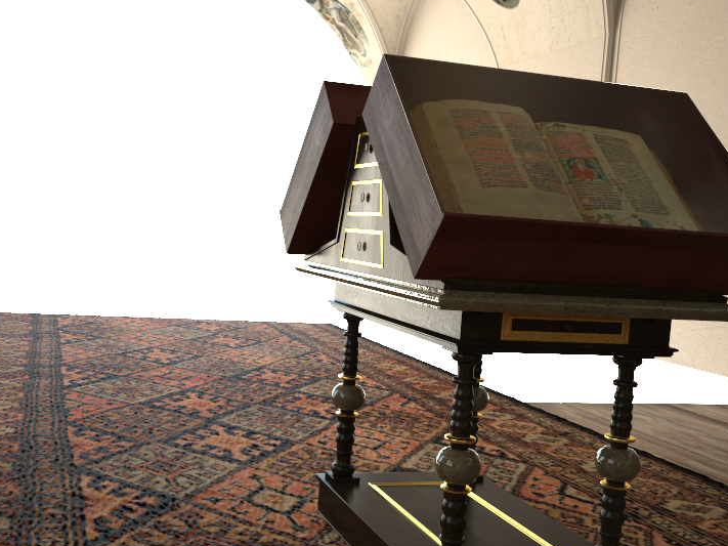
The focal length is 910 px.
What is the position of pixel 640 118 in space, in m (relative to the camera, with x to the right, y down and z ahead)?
(0.99, -0.55, 3.33)

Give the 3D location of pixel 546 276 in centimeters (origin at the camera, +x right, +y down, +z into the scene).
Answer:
(58, 1, 291)

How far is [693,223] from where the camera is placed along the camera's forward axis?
2.96 meters

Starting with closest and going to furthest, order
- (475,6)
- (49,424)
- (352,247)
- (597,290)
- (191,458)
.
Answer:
(597,290), (352,247), (191,458), (49,424), (475,6)

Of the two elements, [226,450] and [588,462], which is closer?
[226,450]

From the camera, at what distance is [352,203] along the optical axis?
12.0 feet

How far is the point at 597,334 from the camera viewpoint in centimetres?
314

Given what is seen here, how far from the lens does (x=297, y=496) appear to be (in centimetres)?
447

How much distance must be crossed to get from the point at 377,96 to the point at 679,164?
1061 mm

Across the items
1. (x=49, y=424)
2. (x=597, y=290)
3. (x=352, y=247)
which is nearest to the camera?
(x=597, y=290)

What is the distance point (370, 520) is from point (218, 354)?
5440 millimetres

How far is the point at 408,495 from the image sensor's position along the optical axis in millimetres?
4032

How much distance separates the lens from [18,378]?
271 inches

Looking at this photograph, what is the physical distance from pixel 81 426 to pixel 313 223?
2.40 m

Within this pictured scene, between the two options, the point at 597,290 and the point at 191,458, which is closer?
the point at 597,290

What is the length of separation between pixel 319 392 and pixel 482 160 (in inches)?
183

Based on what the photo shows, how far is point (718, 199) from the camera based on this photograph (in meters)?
3.10

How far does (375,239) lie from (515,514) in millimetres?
1388

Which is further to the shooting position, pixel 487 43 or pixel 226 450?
pixel 487 43

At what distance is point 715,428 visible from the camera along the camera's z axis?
721 centimetres

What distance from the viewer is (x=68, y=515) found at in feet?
12.8

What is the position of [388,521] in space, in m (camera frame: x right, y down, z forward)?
(0.10, 1.00, 3.64)

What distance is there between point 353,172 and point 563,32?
35.2 ft
